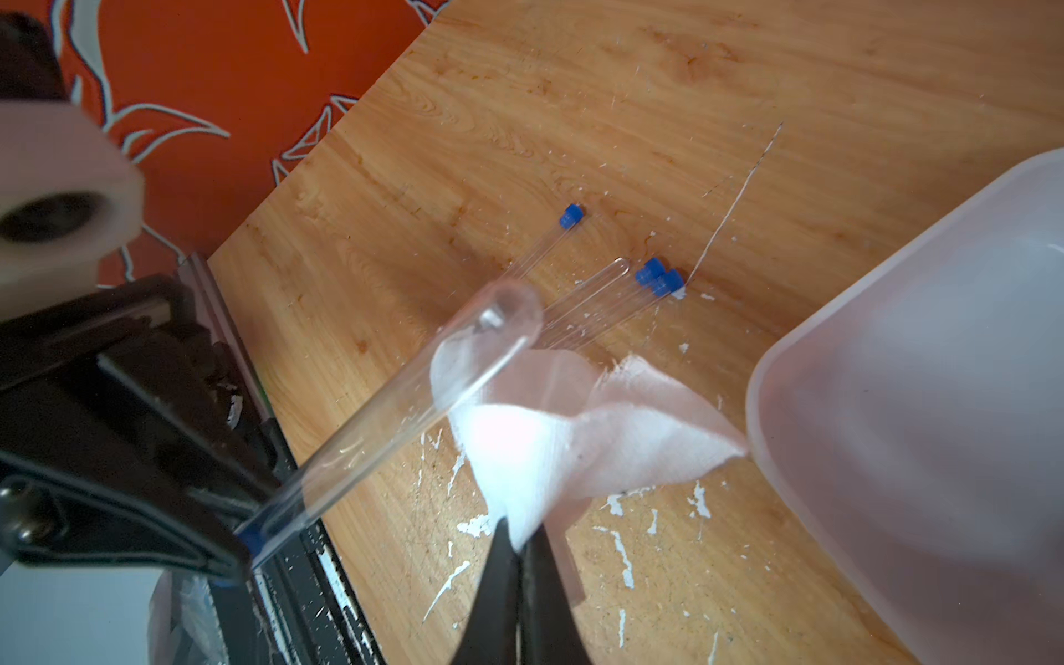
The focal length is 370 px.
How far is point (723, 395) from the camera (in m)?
0.264
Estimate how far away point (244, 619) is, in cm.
32.4
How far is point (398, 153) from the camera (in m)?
0.499
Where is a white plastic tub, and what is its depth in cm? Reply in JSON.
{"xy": [906, 395], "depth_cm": 22.7}
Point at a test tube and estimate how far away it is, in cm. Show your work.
Pixel: (518, 269)
Opposite edges: (511, 278), (580, 207)
Size in the image = sqrt((580 - 511)^2 + (278 - 207)^2) = 99 px
True size ≈ 9.0 cm
Depth = focal length * true size / size in the image = 370 * 9.0 / 99 = 33.6 cm
